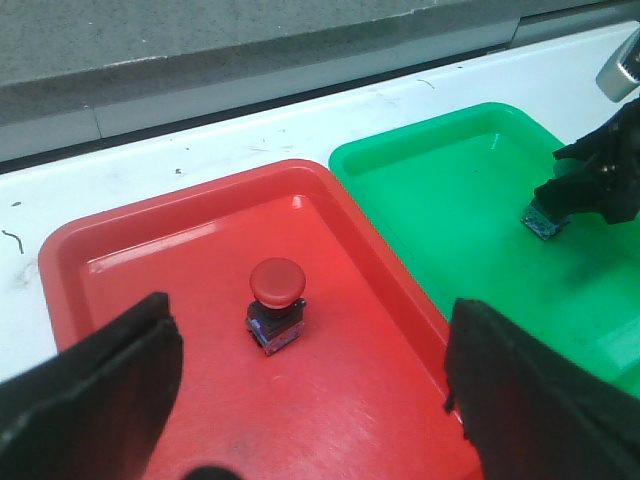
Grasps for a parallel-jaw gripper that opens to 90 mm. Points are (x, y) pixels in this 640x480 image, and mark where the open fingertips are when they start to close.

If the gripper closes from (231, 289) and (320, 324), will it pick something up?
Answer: Yes

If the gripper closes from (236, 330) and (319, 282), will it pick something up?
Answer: Yes

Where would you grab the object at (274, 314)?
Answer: [[235, 300], [317, 303]]

